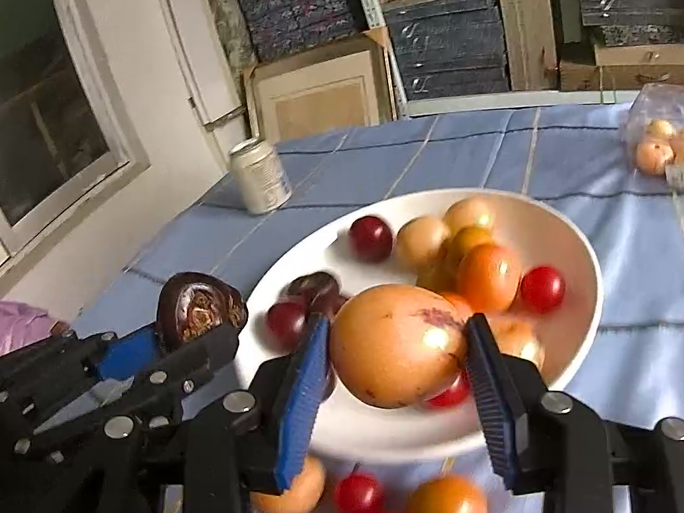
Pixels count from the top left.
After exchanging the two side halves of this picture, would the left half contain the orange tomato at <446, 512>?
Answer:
Yes.
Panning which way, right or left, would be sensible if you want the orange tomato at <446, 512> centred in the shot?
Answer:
Right.
